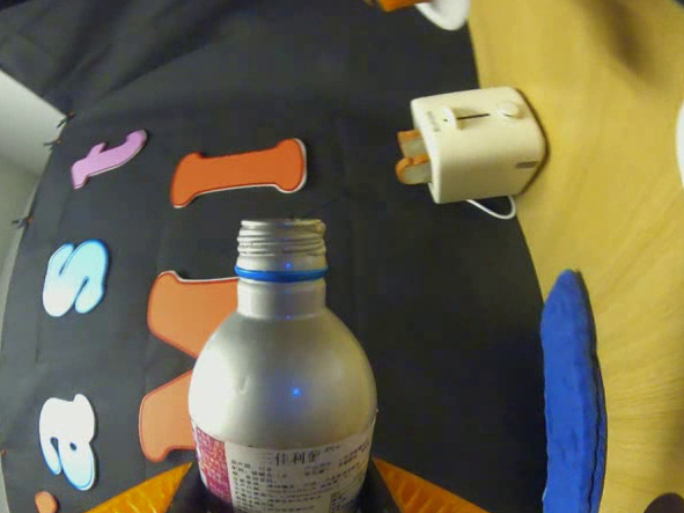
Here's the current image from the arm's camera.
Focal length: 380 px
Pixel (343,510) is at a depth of 10 centimetres.
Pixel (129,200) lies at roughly 78 centimetres from the camera.
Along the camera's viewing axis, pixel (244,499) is 9 centimetres out.
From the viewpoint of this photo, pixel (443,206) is 62 centimetres away.
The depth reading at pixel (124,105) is 90 centimetres.
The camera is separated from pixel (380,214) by 64 centimetres.
